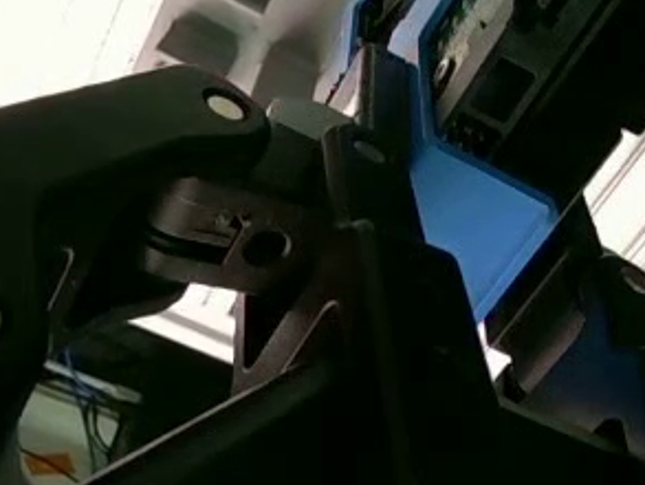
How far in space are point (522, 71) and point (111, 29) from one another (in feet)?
1.293

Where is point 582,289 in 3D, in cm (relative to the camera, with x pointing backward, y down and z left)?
(-12.5, 0.7, -3.8)

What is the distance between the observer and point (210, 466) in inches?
2.85

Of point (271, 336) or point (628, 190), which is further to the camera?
point (628, 190)

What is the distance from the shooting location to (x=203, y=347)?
60.1cm

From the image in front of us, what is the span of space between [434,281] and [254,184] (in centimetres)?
2.8

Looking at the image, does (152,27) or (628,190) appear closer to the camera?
(152,27)

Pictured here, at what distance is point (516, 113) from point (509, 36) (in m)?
0.012

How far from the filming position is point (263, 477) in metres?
0.074

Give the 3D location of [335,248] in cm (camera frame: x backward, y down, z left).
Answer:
(-10.0, 0.1, -0.2)

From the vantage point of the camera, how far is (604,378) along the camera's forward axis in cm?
10.8

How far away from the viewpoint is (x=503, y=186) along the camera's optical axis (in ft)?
0.420

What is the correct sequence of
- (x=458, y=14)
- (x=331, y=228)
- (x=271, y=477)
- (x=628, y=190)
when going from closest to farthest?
(x=271, y=477) < (x=331, y=228) < (x=458, y=14) < (x=628, y=190)

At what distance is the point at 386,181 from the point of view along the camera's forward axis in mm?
111

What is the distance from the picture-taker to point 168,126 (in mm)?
101

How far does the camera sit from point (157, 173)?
3.87 inches

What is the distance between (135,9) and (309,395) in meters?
0.427

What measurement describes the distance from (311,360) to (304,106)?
5.0cm

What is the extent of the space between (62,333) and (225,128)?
0.030 meters

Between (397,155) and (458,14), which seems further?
(458,14)

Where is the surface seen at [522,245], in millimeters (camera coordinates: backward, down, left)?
(-133, 0, -31)

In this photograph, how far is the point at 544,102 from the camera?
0.420ft

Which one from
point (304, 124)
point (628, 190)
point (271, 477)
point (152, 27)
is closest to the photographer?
point (271, 477)
